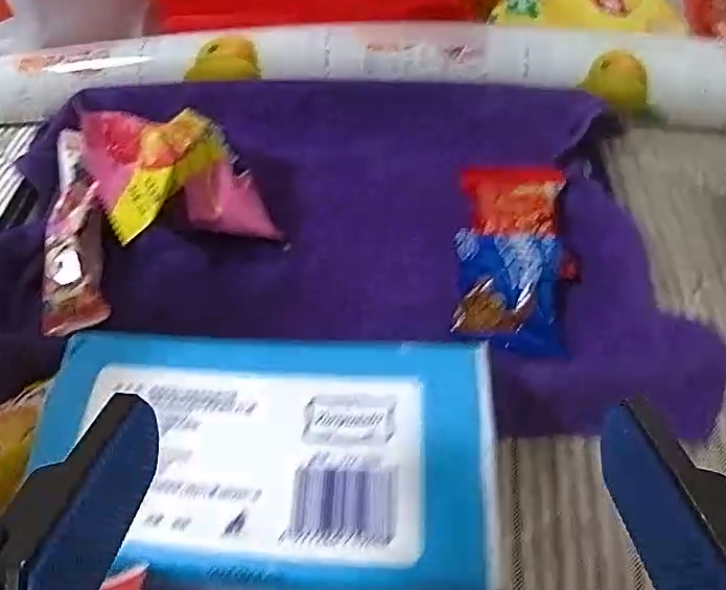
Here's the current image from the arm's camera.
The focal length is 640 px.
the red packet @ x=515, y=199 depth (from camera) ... 0.319 meters
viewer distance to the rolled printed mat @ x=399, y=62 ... 0.371 meters
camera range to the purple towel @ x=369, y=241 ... 0.333 meters
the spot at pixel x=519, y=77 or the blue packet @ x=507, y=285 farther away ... the spot at pixel x=519, y=77
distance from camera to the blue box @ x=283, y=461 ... 0.196 meters
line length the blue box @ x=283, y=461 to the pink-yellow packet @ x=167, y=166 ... 0.158 meters
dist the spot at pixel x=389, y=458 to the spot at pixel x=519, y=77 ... 0.268 meters
